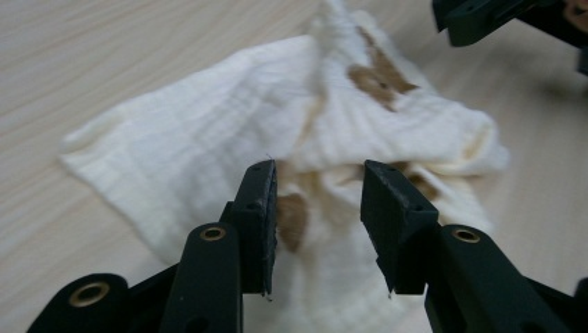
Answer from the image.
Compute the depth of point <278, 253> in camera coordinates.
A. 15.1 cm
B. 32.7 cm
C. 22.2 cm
A. 15.1 cm
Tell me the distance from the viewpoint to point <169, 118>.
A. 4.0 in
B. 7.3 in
B. 7.3 in
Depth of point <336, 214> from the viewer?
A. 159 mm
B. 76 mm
A. 159 mm
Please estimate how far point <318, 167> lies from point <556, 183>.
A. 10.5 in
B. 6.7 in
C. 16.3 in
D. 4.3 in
B. 6.7 in
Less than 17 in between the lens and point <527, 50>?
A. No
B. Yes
B. Yes
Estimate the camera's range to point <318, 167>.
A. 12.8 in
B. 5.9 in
B. 5.9 in
